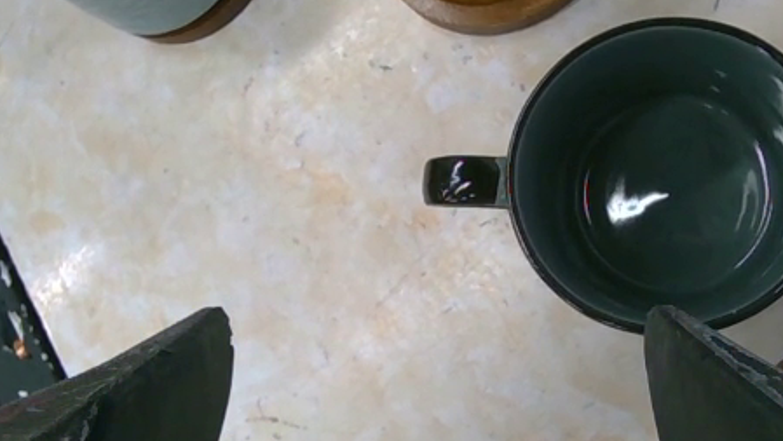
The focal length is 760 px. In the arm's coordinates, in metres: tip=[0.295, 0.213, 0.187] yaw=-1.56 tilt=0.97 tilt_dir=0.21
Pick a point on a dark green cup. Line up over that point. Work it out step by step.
Dark green cup: pixel (665, 178)
Going straight down, the gripper lands at: (559, 297)
Offset right in the picture ≈ 0.044 m
Offset up in the picture ≈ 0.047 m
Picture right, in the arm's axes = (cos(yaw), sin(yaw)) = (cos(-1.56), sin(-1.56)) = (0.011, -1.000)
Picture up, in the arm's axes = (-sin(yaw), cos(yaw)) = (1.000, 0.011)
Move = offset right * picture right + offset up * picture up = 0.044 * (0.011, -1.000) + 0.047 * (1.000, 0.011) = (0.047, -0.043) m
Target = tip + move = (0.295, 0.213) + (0.047, -0.043) = (0.342, 0.170) m
Length of the move = sqrt(0.047^2 + (-0.043)^2) = 0.064 m
Lined up to begin with (within 0.02 m)? 0.064 >= 0.02, so no
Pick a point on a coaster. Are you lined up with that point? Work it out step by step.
Coaster: pixel (501, 9)
Going straight down, the gripper lands at: (559, 297)
Offset right in the picture ≈ -0.022 m
Offset up in the picture ≈ 0.119 m
Picture right, in the arm's axes = (cos(yaw), sin(yaw)) = (cos(-1.56), sin(-1.56)) = (0.011, -1.000)
Picture up, in the arm's axes = (-sin(yaw), cos(yaw)) = (1.000, 0.011)
Move = offset right * picture right + offset up * picture up = -0.022 * (0.011, -1.000) + 0.119 * (1.000, 0.011) = (0.119, 0.023) m
Target = tip + move = (0.295, 0.213) + (0.119, 0.023) = (0.414, 0.236) m
Length of the move = sqrt(0.119^2 + 0.023^2) = 0.121 m
Lined up (within 0.02 m)? 0.121 >= 0.02, so no
